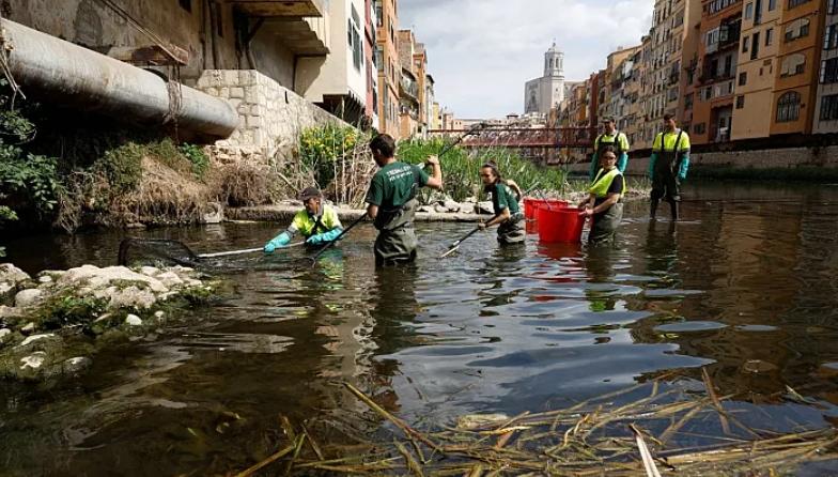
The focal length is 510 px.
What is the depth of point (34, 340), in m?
3.45
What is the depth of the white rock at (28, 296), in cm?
403.1
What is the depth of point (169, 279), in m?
4.97
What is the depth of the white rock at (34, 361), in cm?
317.0
